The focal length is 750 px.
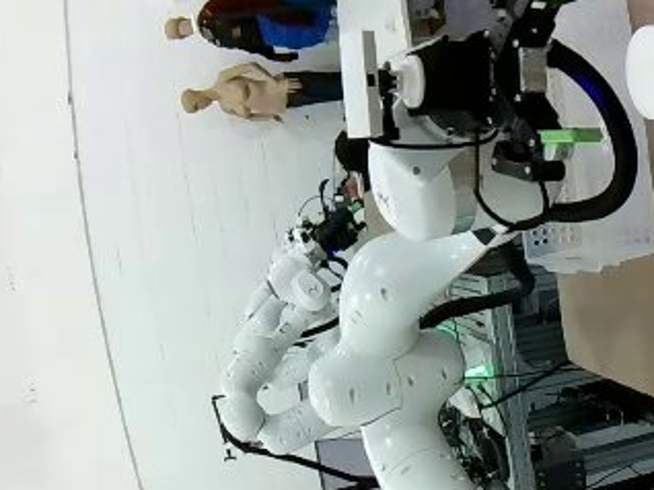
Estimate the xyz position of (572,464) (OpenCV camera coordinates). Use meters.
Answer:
(0.649, 0.582, 1.859)

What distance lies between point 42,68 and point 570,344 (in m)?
4.17

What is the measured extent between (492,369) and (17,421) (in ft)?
11.47

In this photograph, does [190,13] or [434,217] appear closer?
[434,217]

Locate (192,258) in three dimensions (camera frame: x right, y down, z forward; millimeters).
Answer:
(-813, 69, 4473)

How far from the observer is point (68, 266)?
435.1cm

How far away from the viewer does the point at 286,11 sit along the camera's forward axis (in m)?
4.03

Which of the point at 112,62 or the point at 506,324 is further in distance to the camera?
the point at 112,62

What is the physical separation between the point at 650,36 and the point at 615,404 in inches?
74.13

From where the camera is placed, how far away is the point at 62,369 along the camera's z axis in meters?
4.33

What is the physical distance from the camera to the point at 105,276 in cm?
438.4

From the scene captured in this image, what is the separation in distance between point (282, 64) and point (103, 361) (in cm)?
211.4

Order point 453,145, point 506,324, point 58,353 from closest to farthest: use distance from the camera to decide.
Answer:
point 453,145, point 506,324, point 58,353

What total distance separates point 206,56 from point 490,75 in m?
4.20

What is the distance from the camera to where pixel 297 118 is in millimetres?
4607

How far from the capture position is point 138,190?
4.42 meters

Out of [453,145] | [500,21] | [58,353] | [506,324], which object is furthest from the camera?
[58,353]

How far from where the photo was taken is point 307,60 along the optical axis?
4.66 meters

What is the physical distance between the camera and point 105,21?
4.39m

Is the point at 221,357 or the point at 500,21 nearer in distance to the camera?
the point at 500,21

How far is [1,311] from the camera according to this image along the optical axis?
14.074 feet

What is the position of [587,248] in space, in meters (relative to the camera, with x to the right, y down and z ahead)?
(0.252, 0.000, 0.701)

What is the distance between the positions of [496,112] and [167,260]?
4075mm
